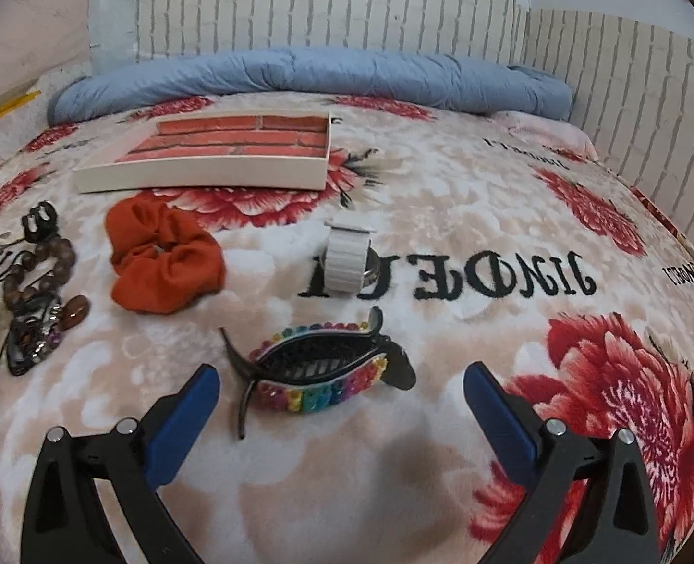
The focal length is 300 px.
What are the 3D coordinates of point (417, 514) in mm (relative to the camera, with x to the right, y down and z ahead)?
(29, 93, 89)

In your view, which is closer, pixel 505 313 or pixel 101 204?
pixel 505 313

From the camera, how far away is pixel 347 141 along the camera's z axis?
0.420 metres

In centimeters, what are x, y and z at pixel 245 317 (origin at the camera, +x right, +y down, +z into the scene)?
(-5.8, 2.1, 16.2)

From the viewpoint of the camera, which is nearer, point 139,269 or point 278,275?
point 139,269

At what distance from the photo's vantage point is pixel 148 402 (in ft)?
0.363

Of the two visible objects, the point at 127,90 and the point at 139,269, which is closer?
the point at 139,269

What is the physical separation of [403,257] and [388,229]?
3.8 cm

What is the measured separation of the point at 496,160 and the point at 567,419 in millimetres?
469

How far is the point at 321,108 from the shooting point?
0.575m

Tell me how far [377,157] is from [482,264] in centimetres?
23.0

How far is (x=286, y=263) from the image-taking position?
0.679 feet

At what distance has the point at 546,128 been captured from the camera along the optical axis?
69.8 cm

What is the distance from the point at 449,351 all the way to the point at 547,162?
2.197ft

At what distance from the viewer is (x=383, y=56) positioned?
2.466 feet

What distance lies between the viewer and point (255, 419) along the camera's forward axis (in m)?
0.116

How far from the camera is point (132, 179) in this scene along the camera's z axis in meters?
0.253

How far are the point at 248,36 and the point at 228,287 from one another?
128.5cm

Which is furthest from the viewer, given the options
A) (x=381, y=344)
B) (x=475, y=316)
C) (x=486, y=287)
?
(x=486, y=287)

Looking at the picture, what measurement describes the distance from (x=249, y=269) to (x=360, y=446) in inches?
5.38

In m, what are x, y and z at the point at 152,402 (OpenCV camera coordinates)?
(-0.093, 0.059, 0.111)

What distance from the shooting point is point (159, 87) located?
24.80 inches

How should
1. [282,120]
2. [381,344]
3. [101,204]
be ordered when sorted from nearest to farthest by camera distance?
[381,344]
[101,204]
[282,120]
